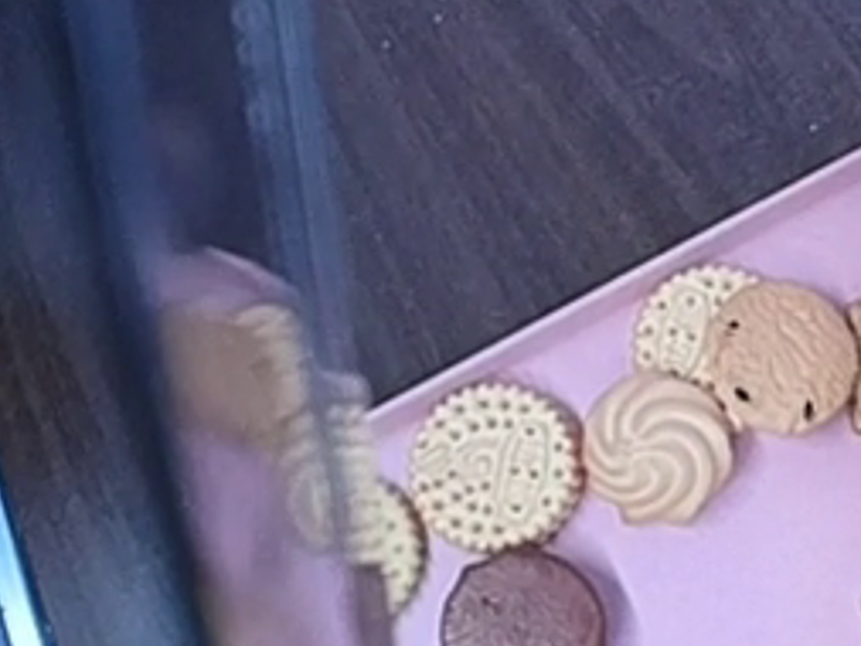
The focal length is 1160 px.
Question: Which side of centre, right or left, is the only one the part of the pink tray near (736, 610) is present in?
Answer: right

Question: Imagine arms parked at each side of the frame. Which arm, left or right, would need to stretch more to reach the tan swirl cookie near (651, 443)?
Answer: left

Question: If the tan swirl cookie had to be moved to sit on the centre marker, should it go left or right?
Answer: left

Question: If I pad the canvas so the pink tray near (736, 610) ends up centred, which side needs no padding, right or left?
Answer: left

